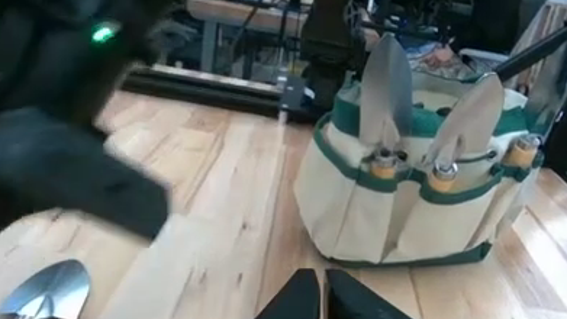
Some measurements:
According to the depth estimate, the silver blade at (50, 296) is 32.2 centimeters from the camera.
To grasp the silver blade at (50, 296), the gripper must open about 4.9 centimeters.
